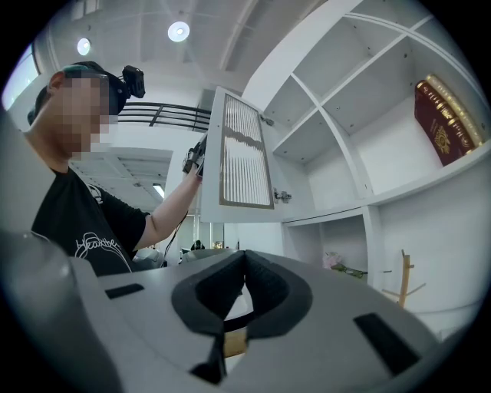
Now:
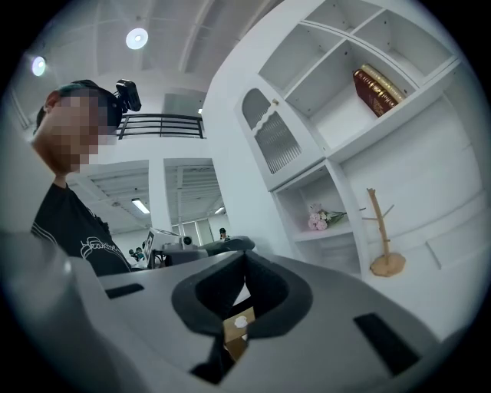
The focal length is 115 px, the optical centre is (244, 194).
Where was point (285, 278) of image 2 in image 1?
on the gripper
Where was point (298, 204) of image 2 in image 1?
[313, 243]
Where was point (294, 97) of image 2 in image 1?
[334, 105]
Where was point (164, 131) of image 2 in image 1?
[197, 126]
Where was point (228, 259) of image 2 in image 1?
on the gripper
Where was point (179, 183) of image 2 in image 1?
hidden
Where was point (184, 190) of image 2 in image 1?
hidden
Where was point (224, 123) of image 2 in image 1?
hidden
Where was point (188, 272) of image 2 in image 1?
on the gripper
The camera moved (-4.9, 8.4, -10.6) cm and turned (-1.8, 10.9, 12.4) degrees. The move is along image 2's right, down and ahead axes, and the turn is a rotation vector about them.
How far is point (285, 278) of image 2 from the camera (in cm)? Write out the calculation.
Match in image 1: it moves with the camera, so can't triangulate
Estimated depth: about 6.0 cm
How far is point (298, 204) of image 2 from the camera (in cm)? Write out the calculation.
Match in image 1: (313, 243)
Lens distortion: too large to triangulate
Estimated depth: about 59.4 cm
